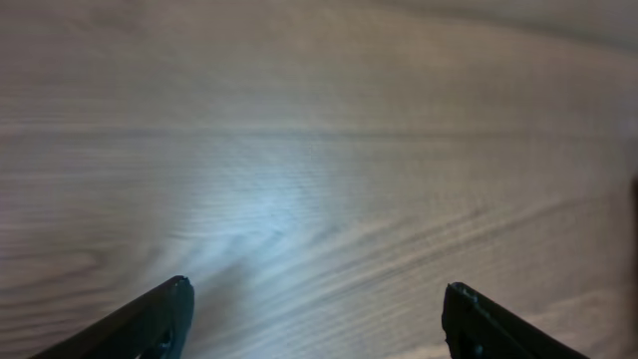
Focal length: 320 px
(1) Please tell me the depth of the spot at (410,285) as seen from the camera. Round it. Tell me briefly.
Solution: From the viewpoint of this photo, the spot at (410,285) is 12 in away.
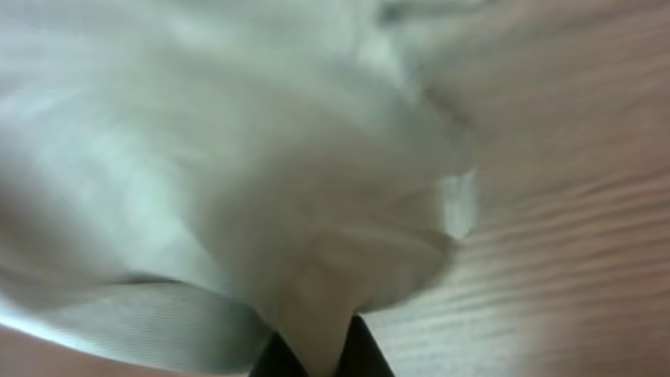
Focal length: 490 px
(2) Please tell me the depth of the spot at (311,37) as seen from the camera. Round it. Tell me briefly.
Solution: From the viewpoint of this photo, the spot at (311,37) is 10 in away.
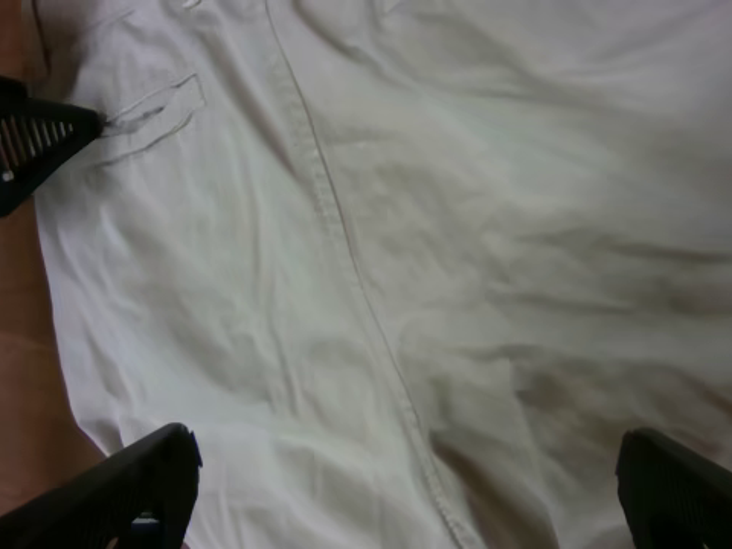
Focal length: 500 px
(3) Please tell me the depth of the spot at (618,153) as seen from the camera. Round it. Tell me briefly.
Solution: From the viewpoint of this photo, the spot at (618,153) is 7 in away.
